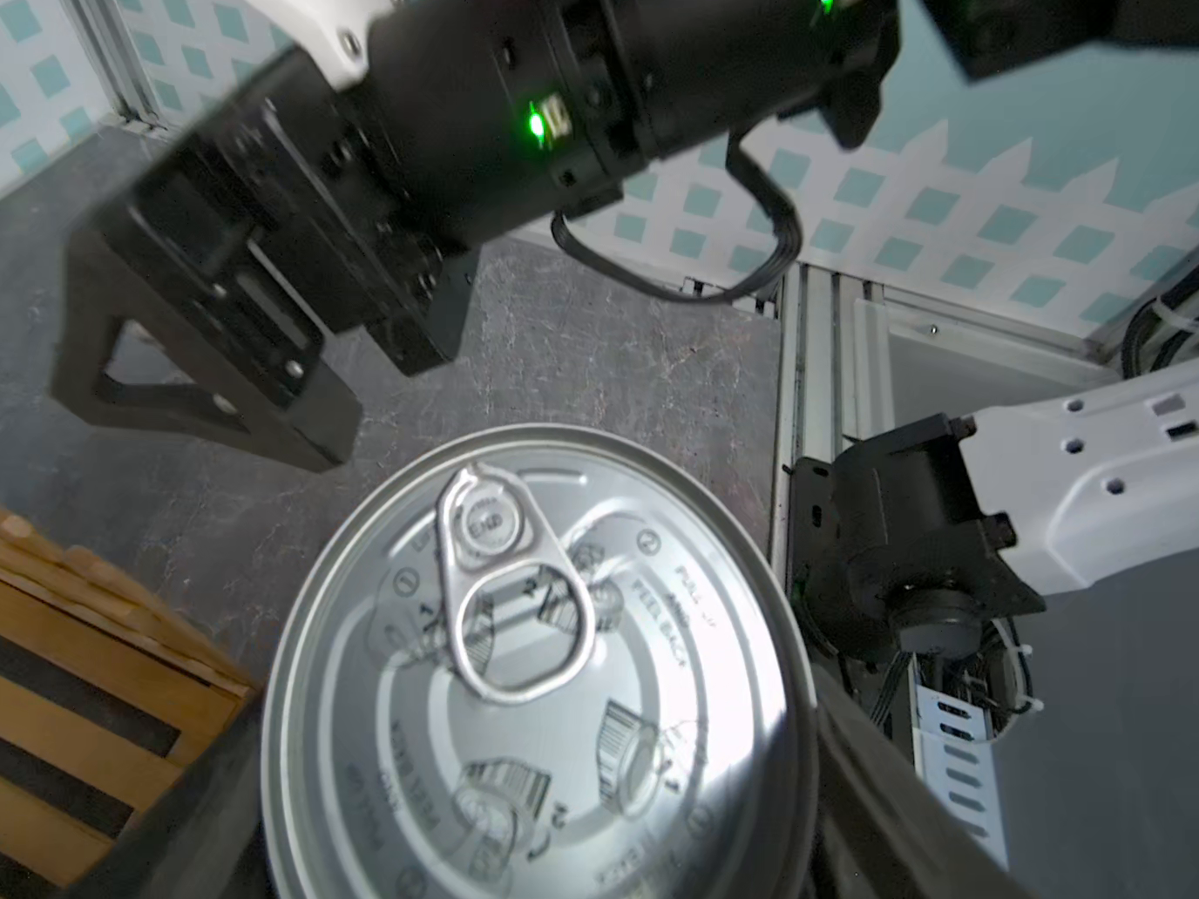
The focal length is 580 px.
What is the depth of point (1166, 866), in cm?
30.3
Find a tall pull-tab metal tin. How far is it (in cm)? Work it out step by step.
Location: (608, 795)
Edges: (274, 669), (807, 669)
Span in the image = 807 - 274 = 533 px
Real span ≈ 7.7 cm
Depth = focal length · real span / span in the image = 580 · 7.7 / 533 = 8.4 cm
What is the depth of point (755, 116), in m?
0.128
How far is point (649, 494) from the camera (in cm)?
9.8
